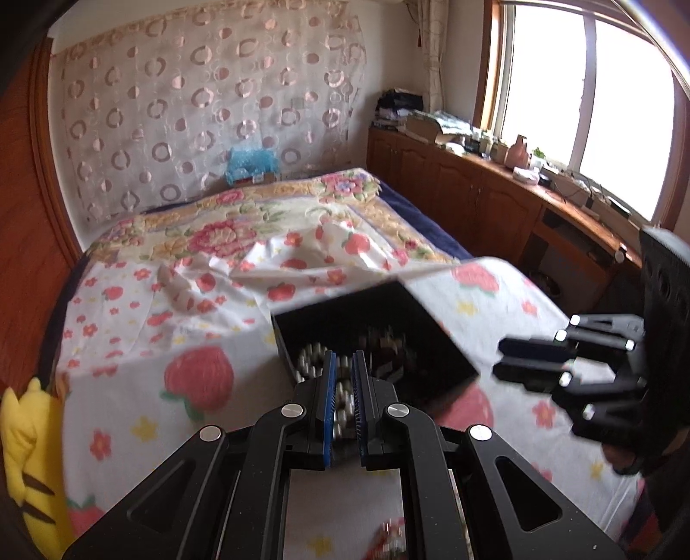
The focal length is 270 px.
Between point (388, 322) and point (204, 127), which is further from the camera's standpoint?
point (204, 127)

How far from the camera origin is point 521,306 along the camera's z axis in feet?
1.048

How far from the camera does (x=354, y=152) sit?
1.954 metres

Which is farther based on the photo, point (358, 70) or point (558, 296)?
point (358, 70)

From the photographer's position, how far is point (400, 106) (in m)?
1.598

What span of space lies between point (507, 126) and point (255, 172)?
72.05 inches

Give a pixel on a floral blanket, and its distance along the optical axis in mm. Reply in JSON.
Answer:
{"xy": [242, 228], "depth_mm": 938}

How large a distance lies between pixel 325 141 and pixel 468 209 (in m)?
1.167

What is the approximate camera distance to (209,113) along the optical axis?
4.217 feet

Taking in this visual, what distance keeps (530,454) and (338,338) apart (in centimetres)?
22.8

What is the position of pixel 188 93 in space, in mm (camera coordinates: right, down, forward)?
(-997, -1278, 1107)

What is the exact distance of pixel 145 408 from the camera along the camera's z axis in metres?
0.181

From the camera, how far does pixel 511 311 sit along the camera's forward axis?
311 mm

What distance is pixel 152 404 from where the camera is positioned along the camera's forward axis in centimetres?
18.6

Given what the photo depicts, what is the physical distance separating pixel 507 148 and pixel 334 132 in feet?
4.093

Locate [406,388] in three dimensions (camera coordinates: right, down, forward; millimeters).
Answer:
(56, 86, 222)

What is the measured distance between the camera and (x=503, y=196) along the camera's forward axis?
1110 millimetres

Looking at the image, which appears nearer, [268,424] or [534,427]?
[268,424]

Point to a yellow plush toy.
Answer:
(26, 448)
